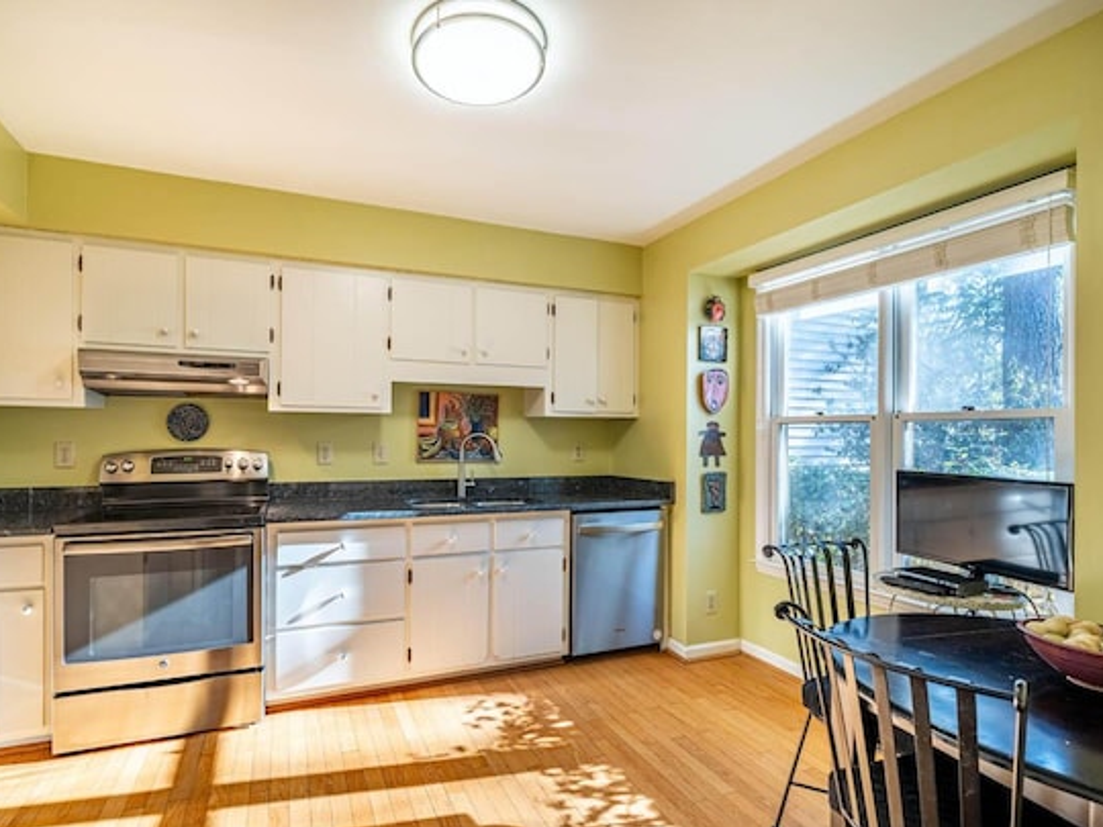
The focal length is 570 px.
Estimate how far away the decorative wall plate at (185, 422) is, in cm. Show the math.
Edge pixels: (165, 422), (211, 422)
Actual size ≈ 24.7 cm
Size in pixels = 211 - 165 = 46 px
Depth = focal length · actual size / size in pixels = 570 · 24.7 / 46 = 306.1 cm
